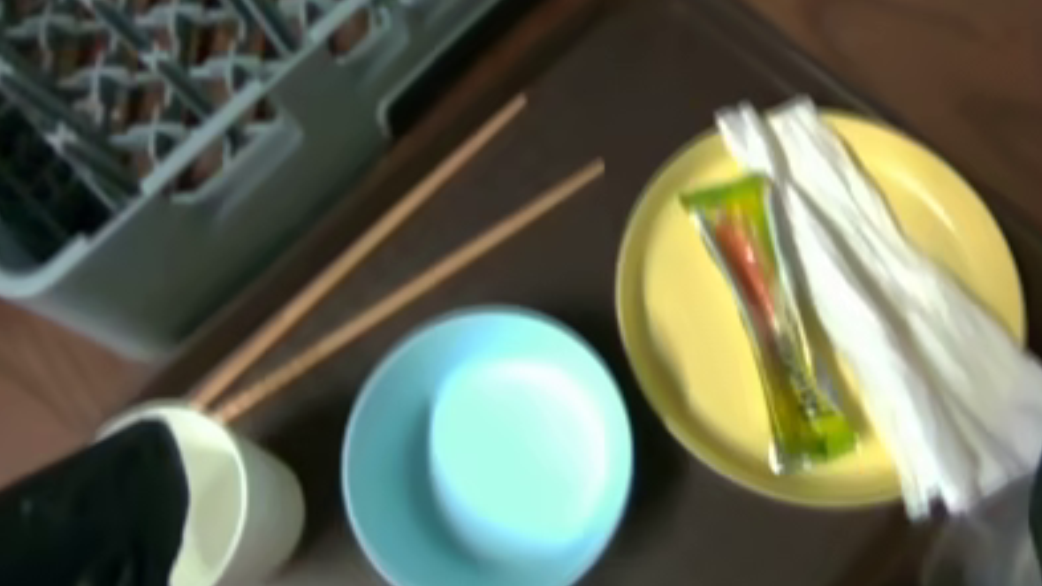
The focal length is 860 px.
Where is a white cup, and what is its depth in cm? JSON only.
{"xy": [242, 528], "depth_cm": 32.1}
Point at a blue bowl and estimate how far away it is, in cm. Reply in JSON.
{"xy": [489, 444], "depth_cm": 39.9}
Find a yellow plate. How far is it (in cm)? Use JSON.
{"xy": [677, 316], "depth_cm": 41.6}
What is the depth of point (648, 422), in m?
0.399
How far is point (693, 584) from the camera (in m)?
0.372
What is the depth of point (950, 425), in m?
0.363
